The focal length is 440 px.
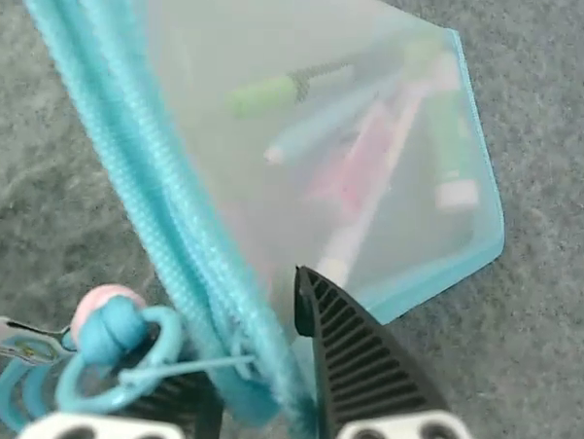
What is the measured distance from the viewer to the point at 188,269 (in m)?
0.083

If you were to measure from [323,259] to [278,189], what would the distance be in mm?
31

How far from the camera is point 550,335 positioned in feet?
0.753

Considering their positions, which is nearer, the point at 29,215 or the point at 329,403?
the point at 329,403

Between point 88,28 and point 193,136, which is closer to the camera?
point 88,28

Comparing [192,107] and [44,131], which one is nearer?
[192,107]

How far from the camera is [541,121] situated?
262 mm

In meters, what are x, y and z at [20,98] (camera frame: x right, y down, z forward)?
(-0.125, -0.056, 0.206)

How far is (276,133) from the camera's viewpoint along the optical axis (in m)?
0.170

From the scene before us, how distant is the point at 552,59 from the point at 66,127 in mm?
286

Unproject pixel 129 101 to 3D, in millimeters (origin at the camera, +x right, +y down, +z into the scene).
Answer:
(-30, -22, 81)

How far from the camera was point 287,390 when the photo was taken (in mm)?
80

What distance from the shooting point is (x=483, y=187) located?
0.200 meters

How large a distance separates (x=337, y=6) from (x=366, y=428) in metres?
0.183

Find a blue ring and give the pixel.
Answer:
(115,377)

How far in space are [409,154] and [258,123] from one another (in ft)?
0.225

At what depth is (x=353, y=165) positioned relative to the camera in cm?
18.0

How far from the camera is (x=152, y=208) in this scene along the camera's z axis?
8.3 cm
